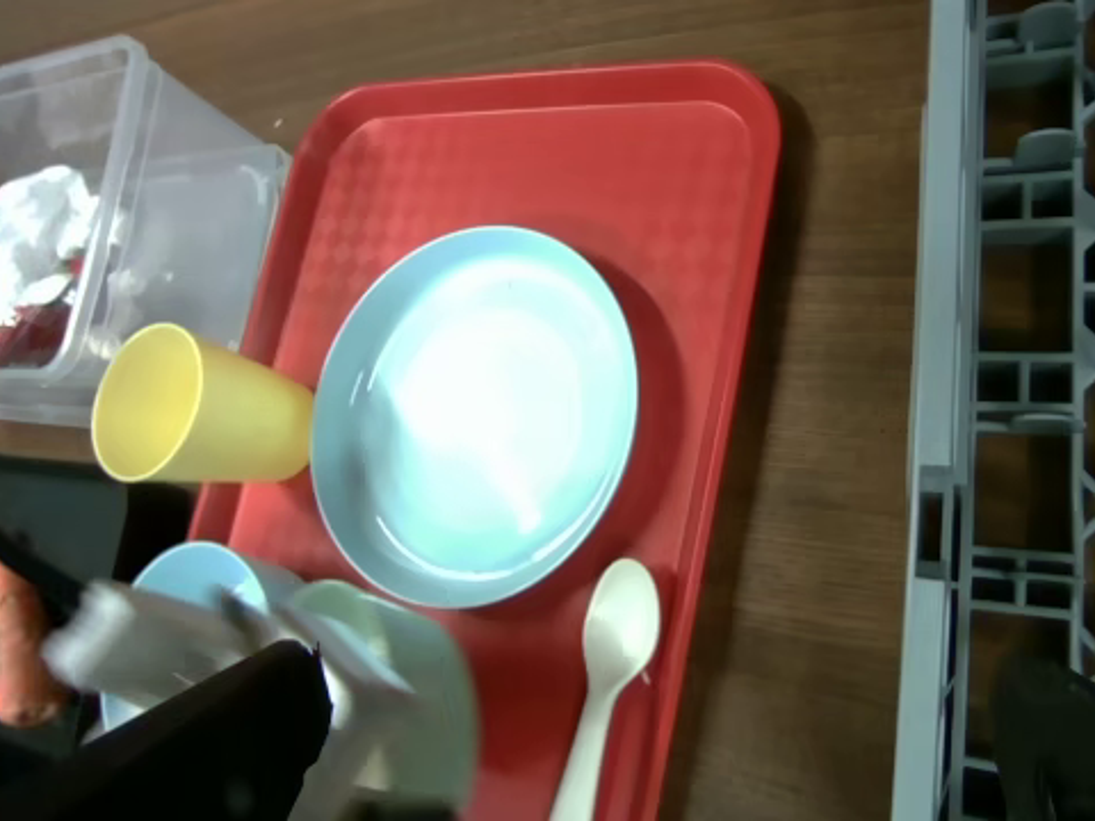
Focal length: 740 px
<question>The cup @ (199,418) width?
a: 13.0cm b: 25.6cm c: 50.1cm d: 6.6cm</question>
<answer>d: 6.6cm</answer>
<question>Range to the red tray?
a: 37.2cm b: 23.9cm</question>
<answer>a: 37.2cm</answer>
